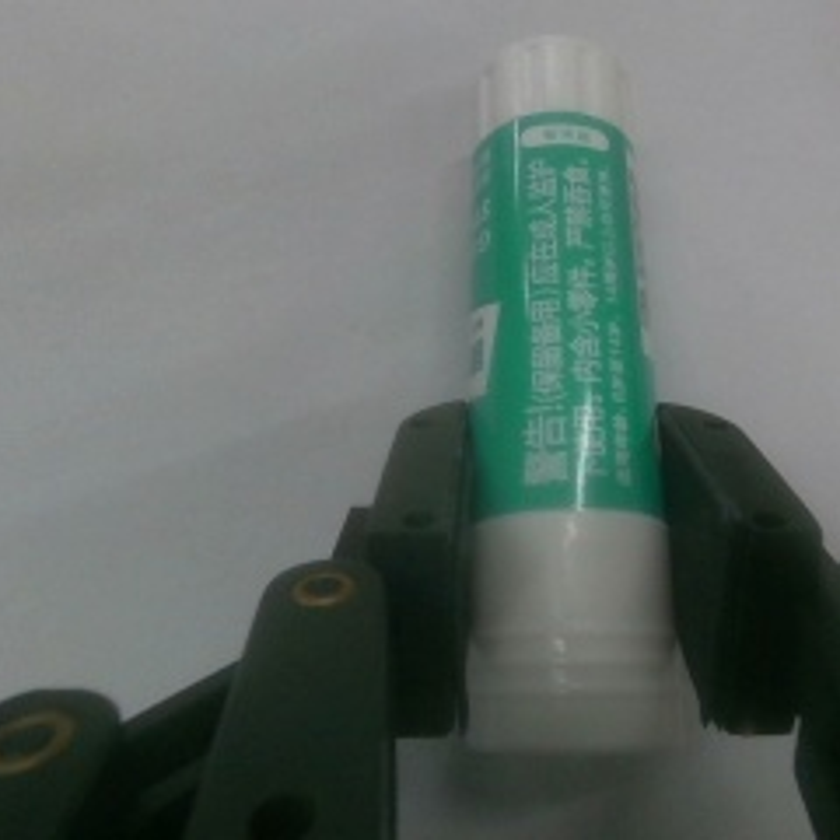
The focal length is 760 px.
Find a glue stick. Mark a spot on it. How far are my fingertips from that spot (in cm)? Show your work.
Where the fingertips would meet: at (555, 470), depth ≈ 11.4 cm
Glue stick: at (575, 673), depth ≈ 7.5 cm
Forward = object depth − fingertip depth = 7.5 − 11.4 = -3.9 cm
Right of the fingertips ≈ -0.1 cm
Down from the fingertips ≈ 1.7 cm
Distance = √(forward² + right² + down²) = √((-3.9)² + (-0.1)² + 1.7²) = 4.3 cm
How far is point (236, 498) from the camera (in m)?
0.110
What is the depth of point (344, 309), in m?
0.121
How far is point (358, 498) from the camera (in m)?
0.112
